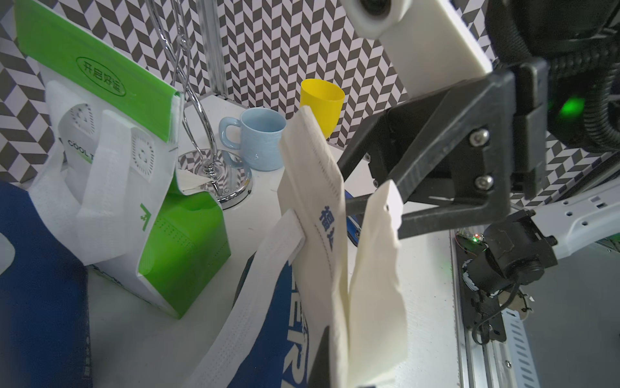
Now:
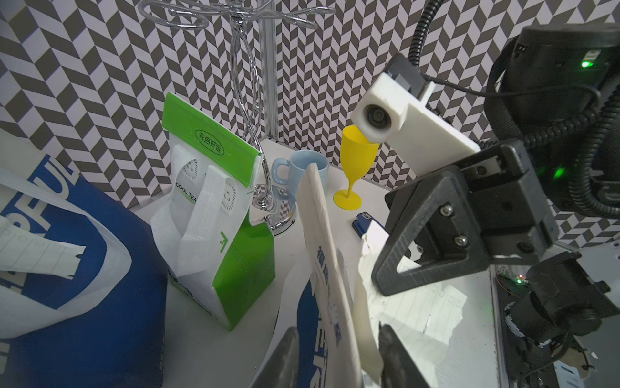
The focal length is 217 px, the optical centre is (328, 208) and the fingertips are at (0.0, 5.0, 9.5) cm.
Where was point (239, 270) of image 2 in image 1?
[178, 251]
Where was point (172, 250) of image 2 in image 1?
[73, 231]
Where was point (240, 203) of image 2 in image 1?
[161, 164]
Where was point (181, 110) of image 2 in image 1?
[48, 24]
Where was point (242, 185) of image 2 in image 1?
[160, 139]
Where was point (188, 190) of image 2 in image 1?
[87, 150]
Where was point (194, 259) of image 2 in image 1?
[104, 241]
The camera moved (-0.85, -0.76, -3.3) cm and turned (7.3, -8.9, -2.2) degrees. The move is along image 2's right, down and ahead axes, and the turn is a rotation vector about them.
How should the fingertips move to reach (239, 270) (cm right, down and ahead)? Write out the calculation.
Match in image 1: (178, 251)
Lens distortion: small
Corrected for the turn = (178, 251) rotated by (-7.3, 8.9, 2.2) degrees = (218, 270)
Disparity in x = 218 − 239 = -21 px
Pixels from centre = 218 − 328 = -110 px
Depth = (focal length × move right − pixels from centre × move ahead) ÷ disparity = (217 × (-0.85) − (-110) × (-3.3)) ÷ (-21) = (-184.45 − 363) ÷ (-21) = -547.45 ÷ (-21) = 26.1 cm
Right of the camera ≈ -10.8 cm
Down from the camera ≈ 7.1 cm
From the fingertips = (right, down, depth) − fingertips = (-10.8, 7.1, 26.1) − (0.0, 5.0, 9.5) = (-10.8, 2.1, 16.6) cm
Would the fingertips close on that exact spot? no
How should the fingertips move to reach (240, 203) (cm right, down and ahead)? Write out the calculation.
Match in image 1: (161, 164)
Lens distortion: small
Corrected for the turn = (161, 164) rotated by (-7.3, 8.9, 2.2) degrees = (213, 190)
Disparity in x = 213 − 240 = -27 px
Pixels from centre = 213 − 328 = -115 px
Depth = (focal length × move right − pixels from centre × move ahead) ÷ disparity = (217 × (-0.85) − (-115) × (-3.3)) ÷ (-27) = (-184.45 − 379.5) ÷ (-27) = -563.95 ÷ (-27) = 20.9 cm
Right of the camera = (x − centre x) × depth ÷ focal length = (240 − 328) × 20.9 ÷ 217 = -8.5 cm
Down from the camera = (y − centre y) × depth ÷ focal length = (203 − 208) × 20.9 ÷ 217 = -0.5 cm
From the fingertips = (right, down, depth) − fingertips = (-8.5, -0.5, 20.9) − (0.0, 5.0, 9.5) = (-8.5, -5.5, 11.4) cm
Would the fingertips close on that exact spot? no
